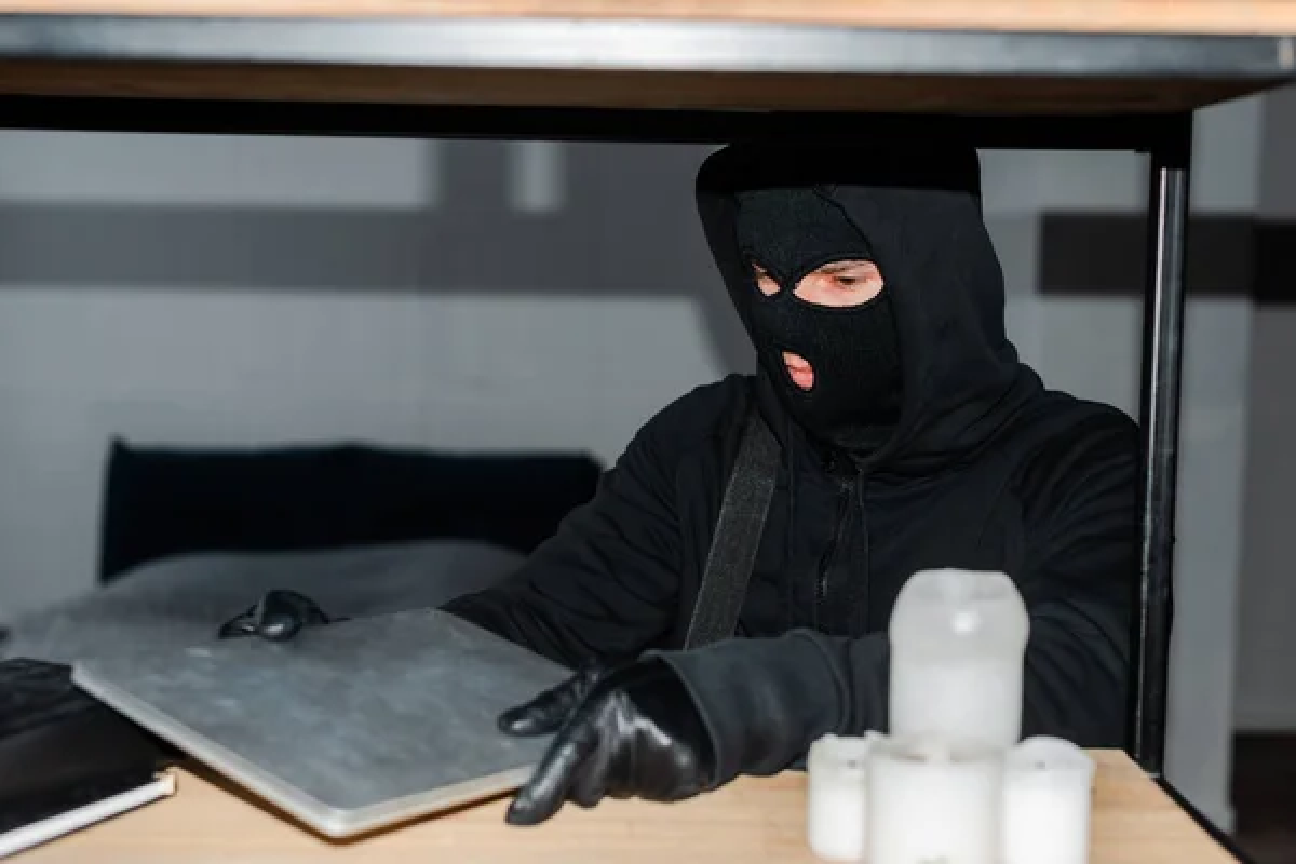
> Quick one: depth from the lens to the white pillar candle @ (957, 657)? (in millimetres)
About 1323 mm from the camera.
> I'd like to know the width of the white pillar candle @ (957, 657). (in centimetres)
7.7 cm, roughly.
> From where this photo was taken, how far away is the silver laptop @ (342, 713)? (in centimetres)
About 140.7 cm.
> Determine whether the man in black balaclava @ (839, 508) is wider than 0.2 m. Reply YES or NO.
YES
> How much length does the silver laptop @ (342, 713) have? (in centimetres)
Around 28.8 cm, longest side.
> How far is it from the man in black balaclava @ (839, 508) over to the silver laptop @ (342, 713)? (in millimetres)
Roughly 680 mm in a straight line.
